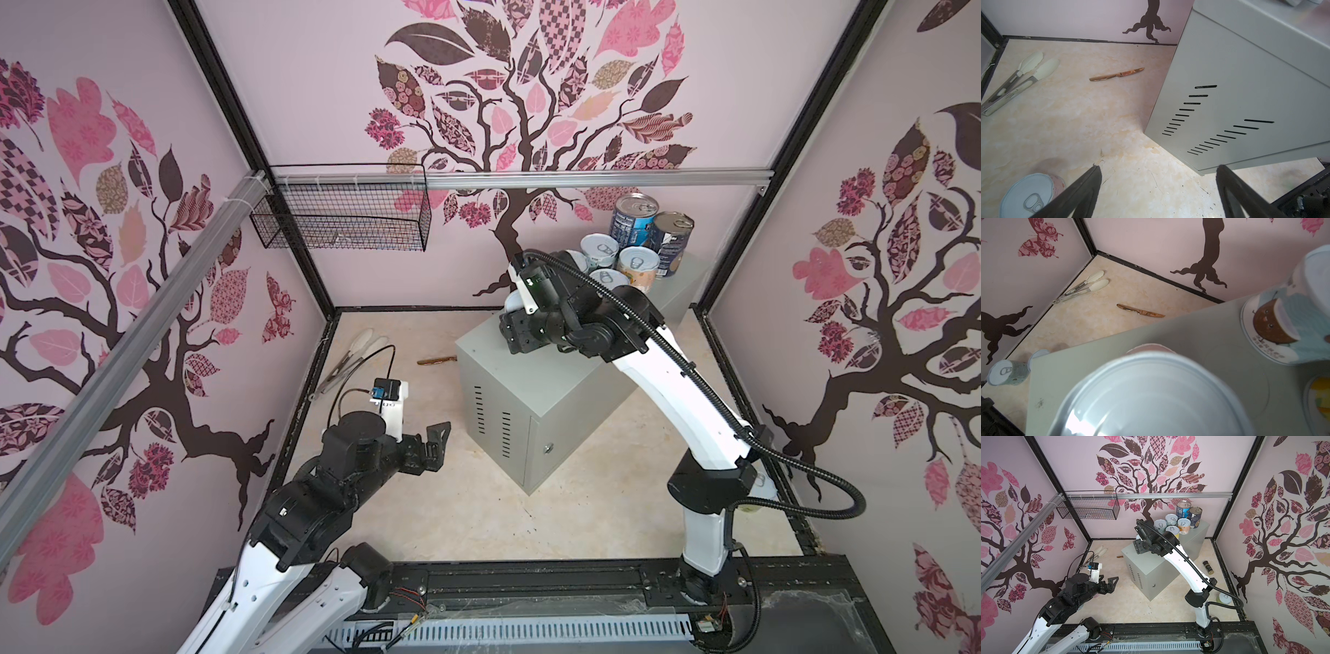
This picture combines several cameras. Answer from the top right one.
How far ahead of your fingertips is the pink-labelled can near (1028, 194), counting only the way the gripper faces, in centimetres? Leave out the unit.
6.9
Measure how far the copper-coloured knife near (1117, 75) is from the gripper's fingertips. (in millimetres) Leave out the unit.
436
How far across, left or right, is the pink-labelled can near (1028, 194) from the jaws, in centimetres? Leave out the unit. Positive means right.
-22.9
